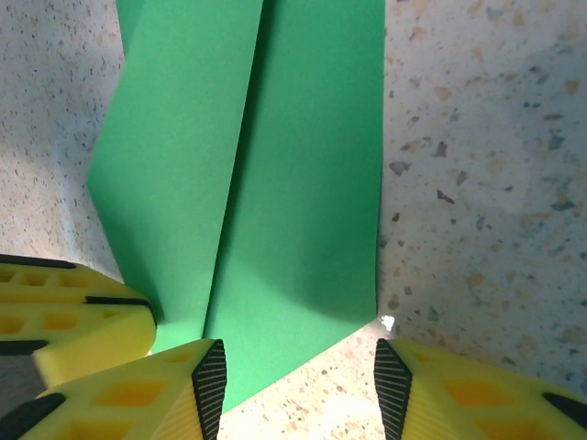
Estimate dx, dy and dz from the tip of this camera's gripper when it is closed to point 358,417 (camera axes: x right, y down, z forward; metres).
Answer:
(0.018, 0.024, 0.015)

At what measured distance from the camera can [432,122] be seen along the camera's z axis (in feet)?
0.247

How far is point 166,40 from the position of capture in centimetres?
10.9

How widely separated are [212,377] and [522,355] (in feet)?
0.227

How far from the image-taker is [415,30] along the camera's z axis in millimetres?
73

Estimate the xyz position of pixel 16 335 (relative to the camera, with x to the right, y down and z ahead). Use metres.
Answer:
(-0.077, 0.031, 0.098)

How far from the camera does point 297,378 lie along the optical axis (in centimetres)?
11.9

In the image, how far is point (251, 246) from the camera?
113 millimetres

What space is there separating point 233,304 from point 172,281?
27 millimetres

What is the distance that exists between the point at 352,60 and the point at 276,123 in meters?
0.026

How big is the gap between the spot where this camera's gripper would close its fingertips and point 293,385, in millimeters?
35

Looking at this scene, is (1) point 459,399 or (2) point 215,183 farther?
(2) point 215,183

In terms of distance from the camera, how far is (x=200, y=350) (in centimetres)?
8.1

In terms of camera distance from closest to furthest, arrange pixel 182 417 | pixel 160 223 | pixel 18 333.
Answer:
pixel 182 417
pixel 18 333
pixel 160 223

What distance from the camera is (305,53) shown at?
0.288 feet

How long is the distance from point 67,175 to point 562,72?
0.655 ft

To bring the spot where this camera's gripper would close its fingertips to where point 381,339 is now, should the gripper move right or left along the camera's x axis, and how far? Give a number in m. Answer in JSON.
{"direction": "right", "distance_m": 0.020}

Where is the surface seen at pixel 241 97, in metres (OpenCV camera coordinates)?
(-0.015, -0.035, 0.100)

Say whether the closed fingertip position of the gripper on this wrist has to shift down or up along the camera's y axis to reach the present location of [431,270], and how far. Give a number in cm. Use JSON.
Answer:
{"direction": "up", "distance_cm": 2.4}

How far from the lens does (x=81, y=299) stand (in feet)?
0.398

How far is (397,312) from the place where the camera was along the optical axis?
0.091m

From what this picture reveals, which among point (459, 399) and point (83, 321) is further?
point (83, 321)

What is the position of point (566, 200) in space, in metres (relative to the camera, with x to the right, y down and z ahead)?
(0.050, -0.004, 0.065)

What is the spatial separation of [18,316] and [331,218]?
0.096 metres

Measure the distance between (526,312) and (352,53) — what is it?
67mm

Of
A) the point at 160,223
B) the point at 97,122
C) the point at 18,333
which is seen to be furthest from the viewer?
the point at 97,122
